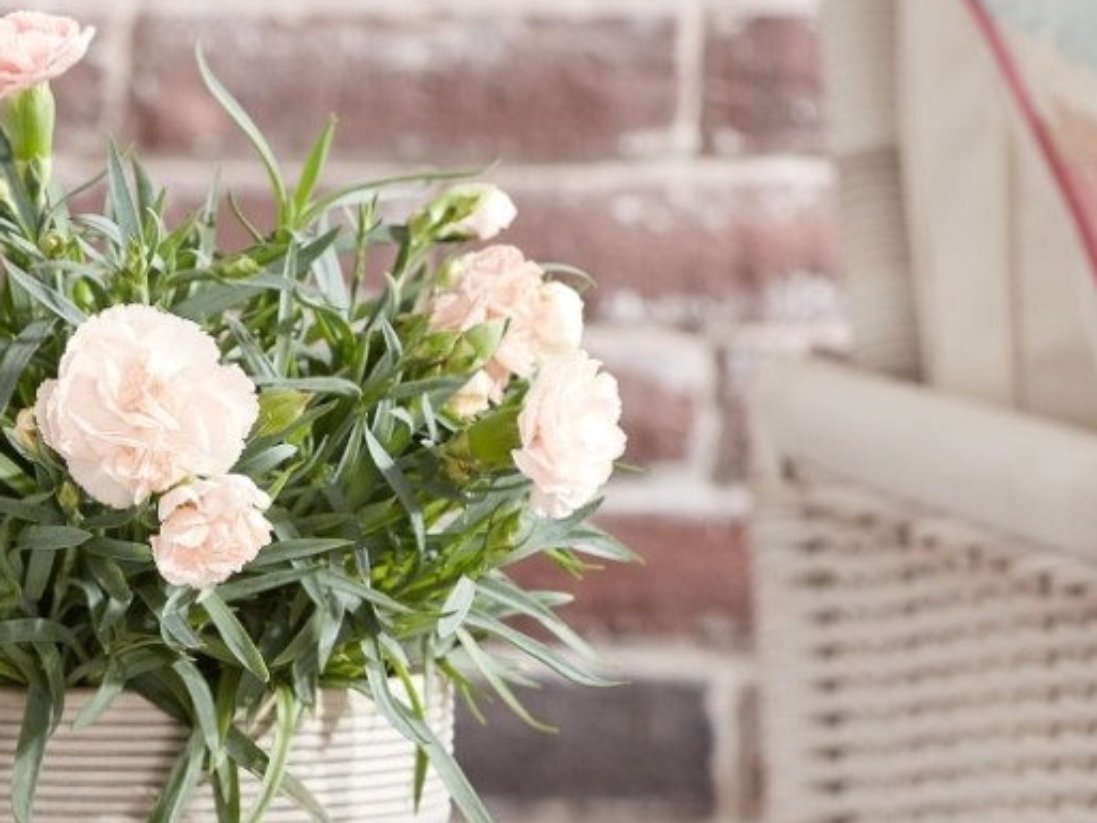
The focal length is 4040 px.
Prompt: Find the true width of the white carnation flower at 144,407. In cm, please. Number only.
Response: 4.9

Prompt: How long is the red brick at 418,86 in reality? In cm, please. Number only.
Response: 19.8

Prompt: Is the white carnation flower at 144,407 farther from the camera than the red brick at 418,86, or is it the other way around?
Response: red brick

